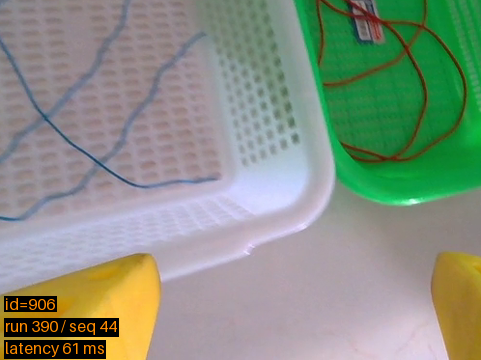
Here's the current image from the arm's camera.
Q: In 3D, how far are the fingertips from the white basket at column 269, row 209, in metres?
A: 0.123 metres
